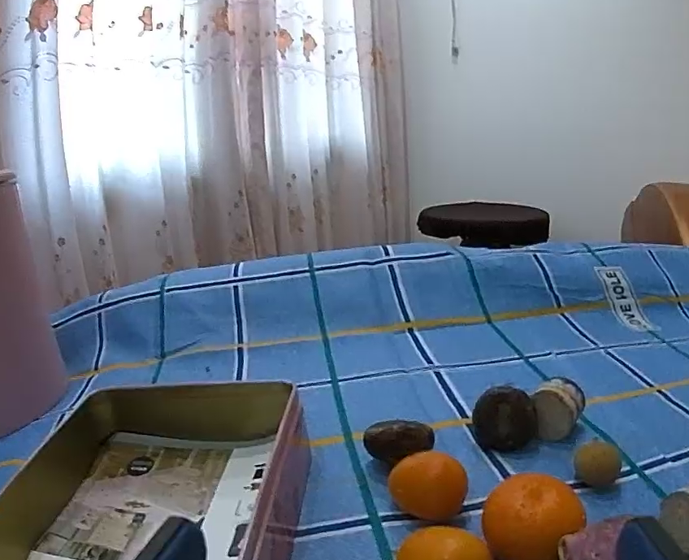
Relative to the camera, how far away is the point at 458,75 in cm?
247.3

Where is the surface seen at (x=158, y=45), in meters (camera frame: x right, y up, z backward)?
(-0.529, 0.674, -1.217)

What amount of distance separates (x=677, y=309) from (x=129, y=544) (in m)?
0.550

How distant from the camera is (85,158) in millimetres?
1070

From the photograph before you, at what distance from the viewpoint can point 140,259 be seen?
1265mm

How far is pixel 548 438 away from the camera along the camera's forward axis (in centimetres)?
27.4

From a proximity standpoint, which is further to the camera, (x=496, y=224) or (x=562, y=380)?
(x=496, y=224)

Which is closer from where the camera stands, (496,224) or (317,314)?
(317,314)

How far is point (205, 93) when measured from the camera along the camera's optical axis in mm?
1388

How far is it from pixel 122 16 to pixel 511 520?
1398 mm

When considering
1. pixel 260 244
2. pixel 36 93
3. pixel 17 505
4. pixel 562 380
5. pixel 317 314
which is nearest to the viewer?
pixel 17 505

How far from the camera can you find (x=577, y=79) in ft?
7.271

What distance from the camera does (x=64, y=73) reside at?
96.1 cm

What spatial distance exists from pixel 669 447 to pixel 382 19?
2505 mm

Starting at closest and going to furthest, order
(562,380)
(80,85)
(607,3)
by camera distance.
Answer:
(562,380) → (80,85) → (607,3)

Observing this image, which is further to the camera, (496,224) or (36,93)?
(496,224)

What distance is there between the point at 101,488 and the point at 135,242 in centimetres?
109.2

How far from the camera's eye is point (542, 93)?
232.0cm

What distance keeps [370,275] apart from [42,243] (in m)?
0.853

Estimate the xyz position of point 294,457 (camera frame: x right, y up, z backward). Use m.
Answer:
(-0.027, -0.091, -0.246)

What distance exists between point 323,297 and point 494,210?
6.404 feet

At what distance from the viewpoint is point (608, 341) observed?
401 mm

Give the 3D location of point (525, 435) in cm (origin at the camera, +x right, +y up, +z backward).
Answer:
(10.5, -8.9, -26.5)
